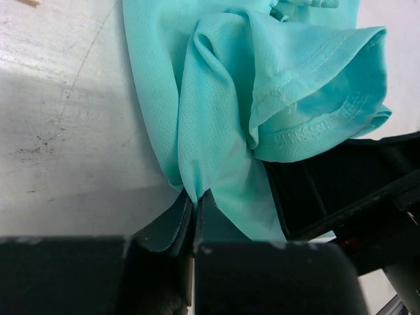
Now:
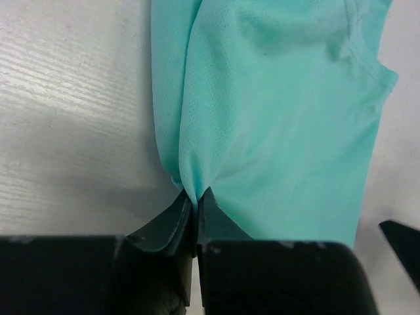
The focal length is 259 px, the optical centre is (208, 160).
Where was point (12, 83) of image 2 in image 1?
out of view
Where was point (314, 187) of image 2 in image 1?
hidden
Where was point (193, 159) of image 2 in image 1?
moved
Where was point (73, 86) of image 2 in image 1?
out of view
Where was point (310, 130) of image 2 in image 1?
hidden
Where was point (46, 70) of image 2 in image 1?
out of view
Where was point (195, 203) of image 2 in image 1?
on the gripper
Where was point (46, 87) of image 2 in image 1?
out of view
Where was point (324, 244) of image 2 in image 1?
on the gripper
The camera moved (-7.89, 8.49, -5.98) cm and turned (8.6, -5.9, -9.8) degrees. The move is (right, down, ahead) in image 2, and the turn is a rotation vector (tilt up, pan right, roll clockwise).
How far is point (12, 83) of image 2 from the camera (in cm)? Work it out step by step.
Match in image 1: out of view, so can't triangulate
Depth ≈ 11.8 cm
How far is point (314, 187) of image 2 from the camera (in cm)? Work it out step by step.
Match in image 1: hidden, so can't triangulate
Depth ≈ 24.3 cm
